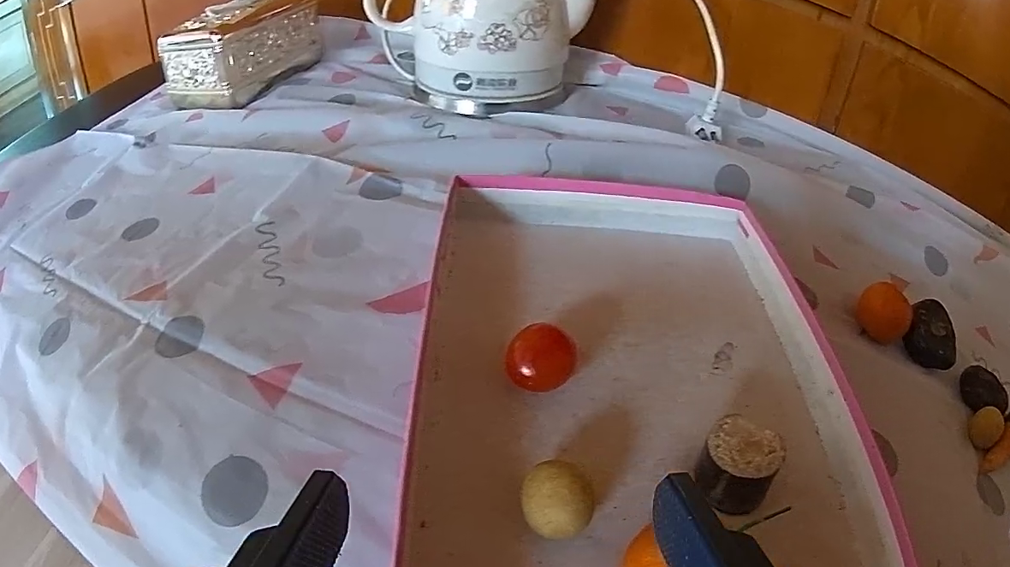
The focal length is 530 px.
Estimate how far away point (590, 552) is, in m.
0.178
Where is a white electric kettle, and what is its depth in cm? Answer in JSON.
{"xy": [496, 17], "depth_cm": 38.6}
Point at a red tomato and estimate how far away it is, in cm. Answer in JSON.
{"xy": [538, 361], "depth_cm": 21.4}
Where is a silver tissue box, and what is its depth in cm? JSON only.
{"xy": [234, 48], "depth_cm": 43.1}
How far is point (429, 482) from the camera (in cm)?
19.4
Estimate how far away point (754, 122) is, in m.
0.471
